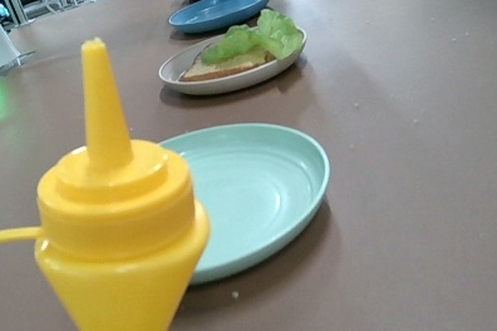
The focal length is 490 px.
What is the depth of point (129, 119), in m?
0.61
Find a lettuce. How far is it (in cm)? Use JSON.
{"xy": [276, 34], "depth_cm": 60.0}
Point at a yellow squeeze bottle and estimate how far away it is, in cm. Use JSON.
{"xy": [119, 245], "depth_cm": 11.3}
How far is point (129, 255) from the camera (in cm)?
11.4
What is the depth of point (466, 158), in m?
0.35
